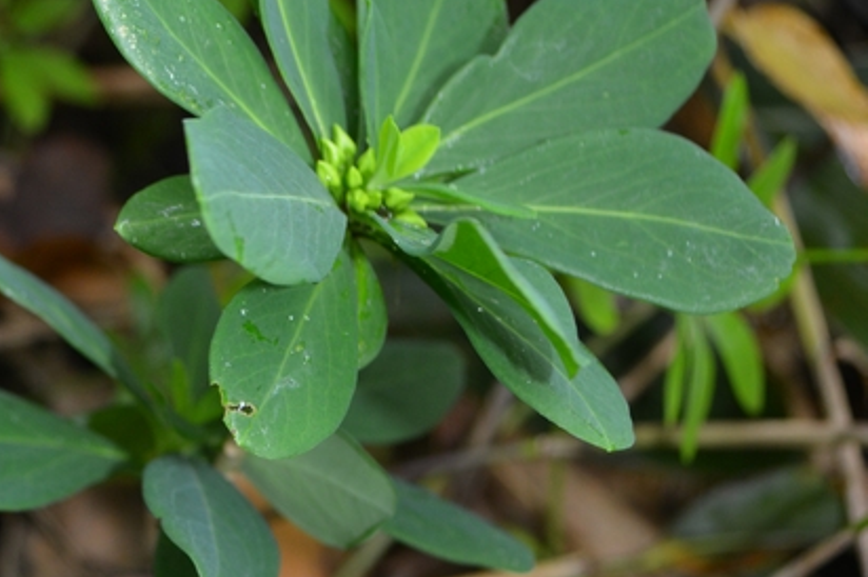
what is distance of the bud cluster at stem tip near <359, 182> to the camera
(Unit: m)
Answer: Somewhere near 0.258 metres.
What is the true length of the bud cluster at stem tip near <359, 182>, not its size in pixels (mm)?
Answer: Maybe 20 millimetres.
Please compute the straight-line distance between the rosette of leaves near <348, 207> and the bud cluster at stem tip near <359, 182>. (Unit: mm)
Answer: ~4 millimetres
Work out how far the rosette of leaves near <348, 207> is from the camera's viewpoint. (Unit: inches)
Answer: About 10.2 inches from the camera.
